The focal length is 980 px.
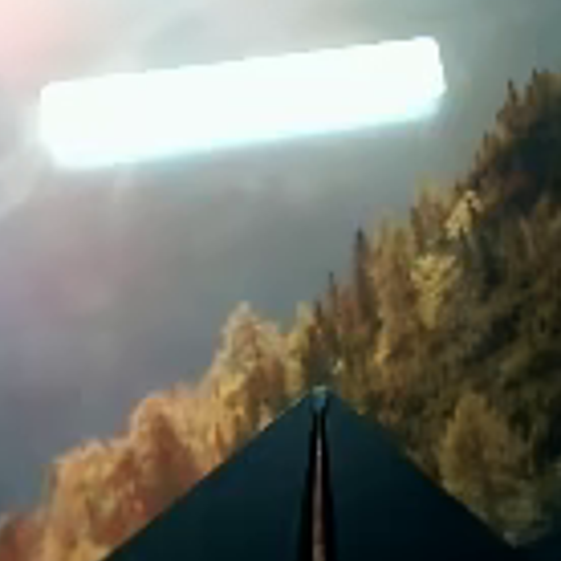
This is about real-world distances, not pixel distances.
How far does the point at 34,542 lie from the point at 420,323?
0.203 m

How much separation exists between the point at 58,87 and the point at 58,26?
2.7 centimetres

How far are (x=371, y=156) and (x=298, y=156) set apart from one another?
0.122ft

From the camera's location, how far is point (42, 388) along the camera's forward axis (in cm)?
41.8

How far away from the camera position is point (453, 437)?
47.9 cm

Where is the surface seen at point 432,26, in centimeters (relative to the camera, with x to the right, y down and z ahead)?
(7.5, -12.6, 48.0)

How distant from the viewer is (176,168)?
0.438 meters

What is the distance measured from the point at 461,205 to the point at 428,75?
66mm

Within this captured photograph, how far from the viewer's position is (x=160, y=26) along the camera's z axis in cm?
43.8

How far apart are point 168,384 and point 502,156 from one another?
202mm

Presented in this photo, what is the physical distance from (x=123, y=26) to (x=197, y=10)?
0.035 meters

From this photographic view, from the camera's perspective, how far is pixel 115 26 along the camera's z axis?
1.417 feet

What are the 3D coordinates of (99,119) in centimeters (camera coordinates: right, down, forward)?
(-7.8, -7.0, 42.7)

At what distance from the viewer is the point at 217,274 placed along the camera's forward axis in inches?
17.43

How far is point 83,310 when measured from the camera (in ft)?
1.389

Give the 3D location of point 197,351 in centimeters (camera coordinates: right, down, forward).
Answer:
(-3.7, 3.2, 43.9)

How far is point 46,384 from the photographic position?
16.47 inches

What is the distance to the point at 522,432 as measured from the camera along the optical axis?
49.1 centimetres
